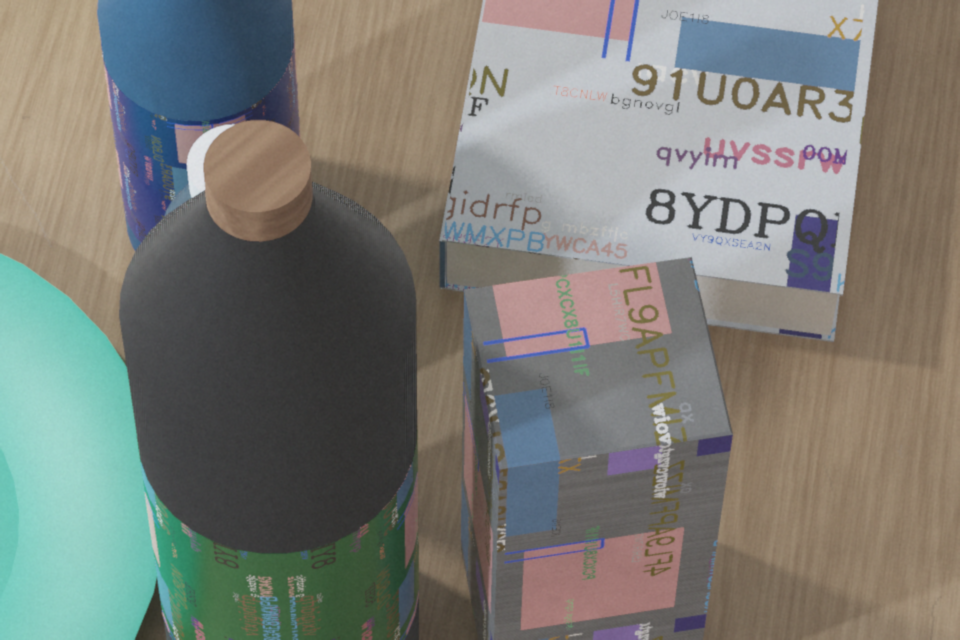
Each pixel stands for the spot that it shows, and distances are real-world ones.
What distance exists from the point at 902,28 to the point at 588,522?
0.337 m

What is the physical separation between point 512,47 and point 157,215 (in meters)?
0.151

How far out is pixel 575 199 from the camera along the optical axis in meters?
1.373

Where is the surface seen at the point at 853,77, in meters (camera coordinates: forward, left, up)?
(1.400, -0.138, 0.089)

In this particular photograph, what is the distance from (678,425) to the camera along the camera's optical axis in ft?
3.805

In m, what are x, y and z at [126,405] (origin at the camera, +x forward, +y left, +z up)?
(1.355, 0.126, -0.030)

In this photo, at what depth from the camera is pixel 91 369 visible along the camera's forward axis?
4.470ft

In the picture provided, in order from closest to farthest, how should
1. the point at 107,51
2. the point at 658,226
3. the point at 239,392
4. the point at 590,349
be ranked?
the point at 239,392, the point at 590,349, the point at 107,51, the point at 658,226

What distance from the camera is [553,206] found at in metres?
1.372

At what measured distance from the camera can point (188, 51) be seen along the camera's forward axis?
1.266 metres

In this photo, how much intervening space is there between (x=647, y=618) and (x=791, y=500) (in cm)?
10.9

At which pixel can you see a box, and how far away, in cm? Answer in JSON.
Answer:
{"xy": [592, 455], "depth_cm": 115.6}

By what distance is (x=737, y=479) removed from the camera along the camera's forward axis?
135.8 centimetres

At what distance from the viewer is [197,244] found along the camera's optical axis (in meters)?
1.080

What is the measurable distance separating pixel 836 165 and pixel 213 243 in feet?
1.219

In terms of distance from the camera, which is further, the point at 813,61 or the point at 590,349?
the point at 813,61

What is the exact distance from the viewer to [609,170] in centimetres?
138.0

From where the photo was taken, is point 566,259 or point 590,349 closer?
point 590,349
